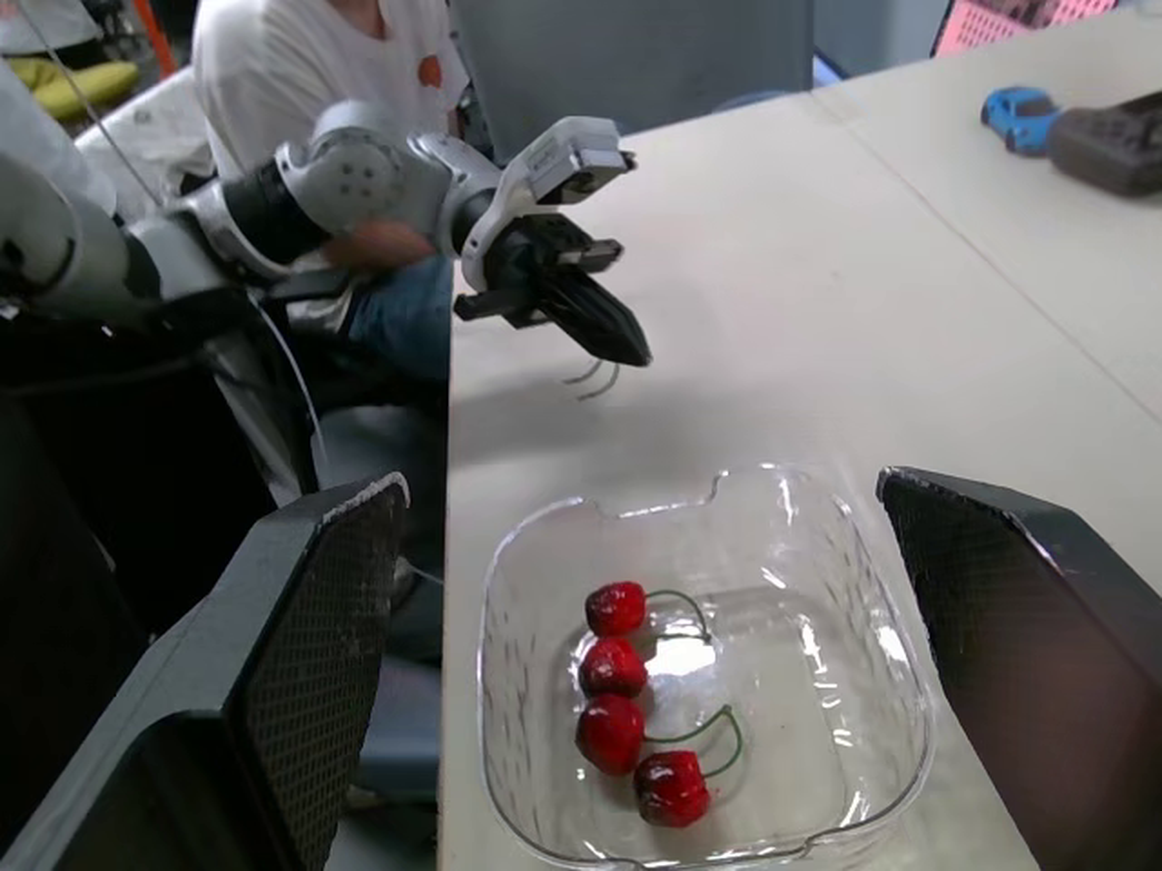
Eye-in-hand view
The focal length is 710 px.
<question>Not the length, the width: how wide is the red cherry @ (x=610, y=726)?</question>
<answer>approximately 2.9 cm</answer>
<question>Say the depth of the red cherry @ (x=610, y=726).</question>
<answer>approximately 30.1 cm</answer>
